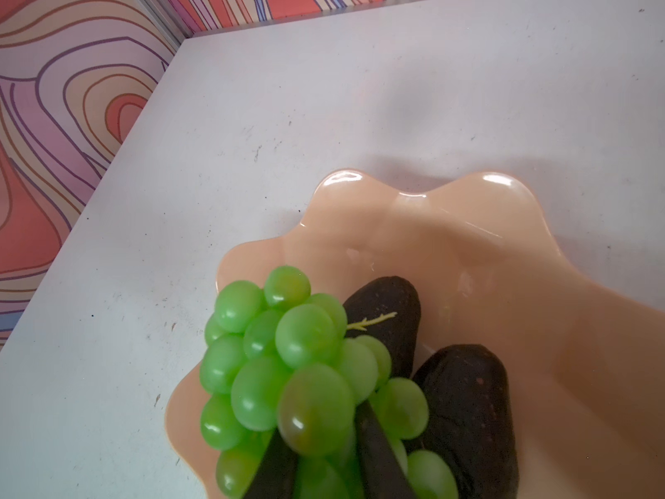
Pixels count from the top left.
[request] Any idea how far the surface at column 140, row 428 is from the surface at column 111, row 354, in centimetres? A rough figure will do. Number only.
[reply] 10
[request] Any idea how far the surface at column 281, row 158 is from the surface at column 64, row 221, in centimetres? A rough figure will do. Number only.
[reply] 45
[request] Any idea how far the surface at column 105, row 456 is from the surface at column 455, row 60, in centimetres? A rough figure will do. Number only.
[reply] 50
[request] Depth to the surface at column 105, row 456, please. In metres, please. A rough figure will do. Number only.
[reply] 0.27
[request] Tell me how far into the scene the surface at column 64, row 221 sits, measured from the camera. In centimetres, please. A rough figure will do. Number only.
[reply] 48
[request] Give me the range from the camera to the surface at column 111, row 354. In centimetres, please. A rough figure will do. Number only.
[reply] 31
